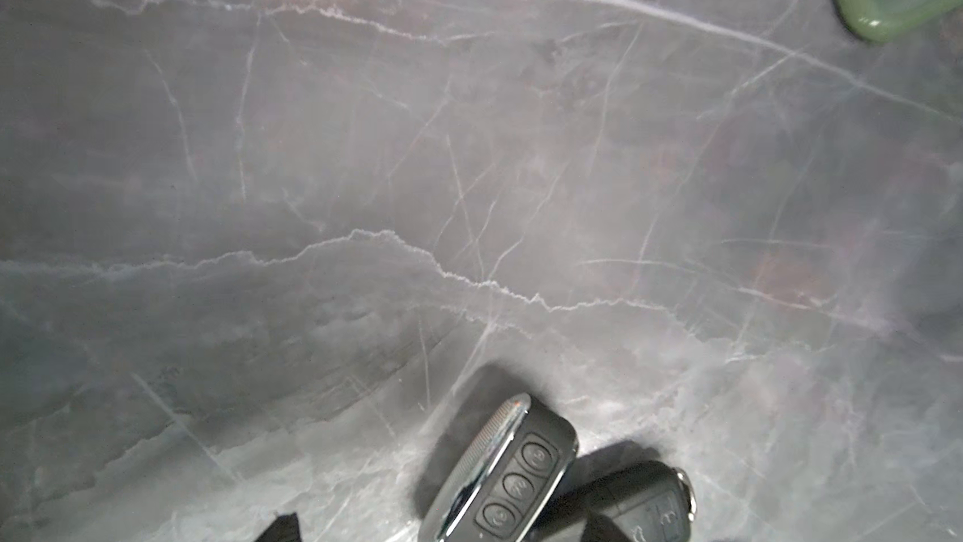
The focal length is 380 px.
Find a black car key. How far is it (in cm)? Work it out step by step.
Location: (495, 492)
Opposite edges: (456, 464), (536, 517)
Size in pixels = √((536 - 456)² + (517 - 464)²) = 96 px
Actual size ≈ 3.4 cm
Distance from the camera = focal length × actual size / size in pixels = 380 × 3.4 / 96 = 13.5 cm
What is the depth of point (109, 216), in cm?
13.2
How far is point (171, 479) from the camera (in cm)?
13.6
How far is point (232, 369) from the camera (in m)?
0.138
